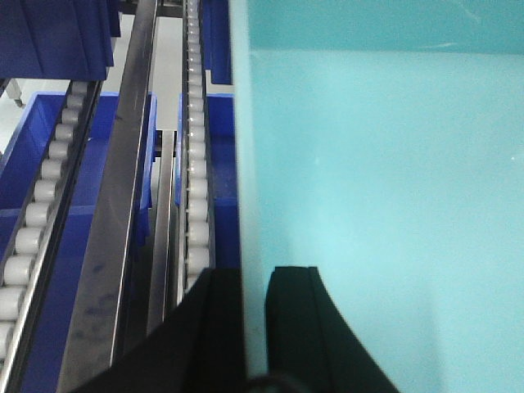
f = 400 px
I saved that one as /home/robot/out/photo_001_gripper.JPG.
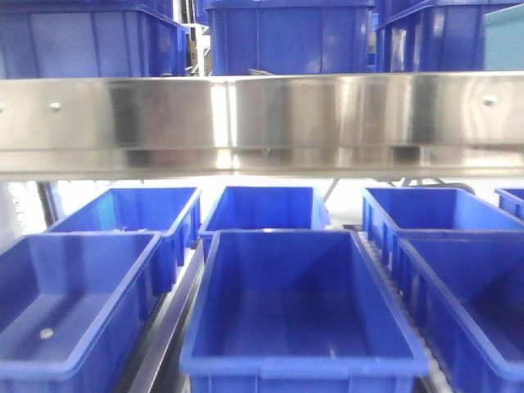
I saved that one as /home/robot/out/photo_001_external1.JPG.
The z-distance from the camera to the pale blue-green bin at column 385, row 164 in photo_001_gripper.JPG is 211 millimetres.
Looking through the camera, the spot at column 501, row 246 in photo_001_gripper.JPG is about 198 millimetres away.
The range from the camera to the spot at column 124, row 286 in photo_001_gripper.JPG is 352 millimetres.
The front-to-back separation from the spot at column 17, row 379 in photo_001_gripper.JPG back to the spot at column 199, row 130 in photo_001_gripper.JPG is 233 millimetres.
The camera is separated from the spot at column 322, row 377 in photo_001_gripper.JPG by 70 millimetres.
